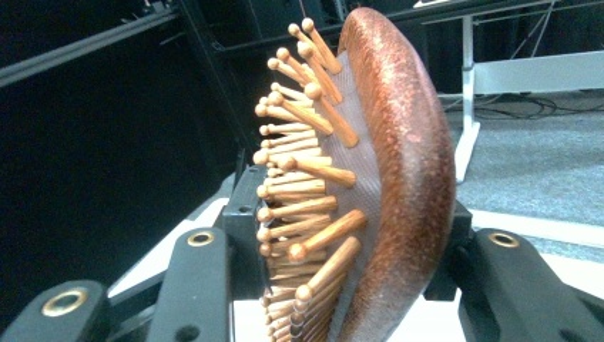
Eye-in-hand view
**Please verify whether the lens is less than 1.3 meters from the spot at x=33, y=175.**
Yes.

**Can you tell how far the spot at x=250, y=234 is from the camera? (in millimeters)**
It's roughly 81 millimeters from the lens.

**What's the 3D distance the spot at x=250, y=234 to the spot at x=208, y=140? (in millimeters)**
That's roughly 1503 millimeters.

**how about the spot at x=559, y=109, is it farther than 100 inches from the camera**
No.

